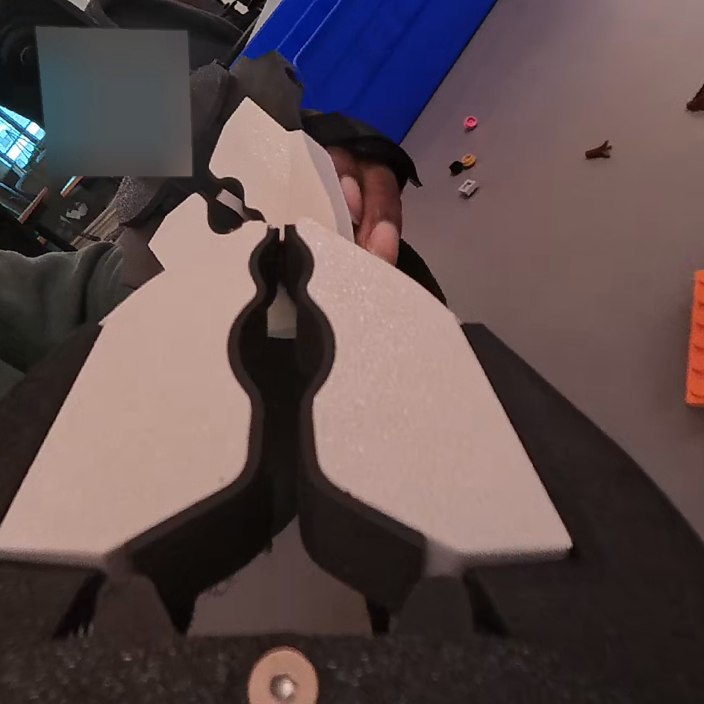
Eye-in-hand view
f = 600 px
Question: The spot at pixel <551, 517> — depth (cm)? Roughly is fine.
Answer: About 7 cm.

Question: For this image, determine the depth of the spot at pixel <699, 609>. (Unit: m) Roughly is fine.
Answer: About 0.07 m.

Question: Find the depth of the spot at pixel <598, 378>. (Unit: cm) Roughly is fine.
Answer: It's about 22 cm away.

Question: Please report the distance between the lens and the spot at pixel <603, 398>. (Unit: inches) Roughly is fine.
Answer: Roughly 8 in from the viewpoint.

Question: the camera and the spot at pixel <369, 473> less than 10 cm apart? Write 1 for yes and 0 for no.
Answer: 1

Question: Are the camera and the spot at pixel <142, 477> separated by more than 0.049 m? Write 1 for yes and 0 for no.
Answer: 1

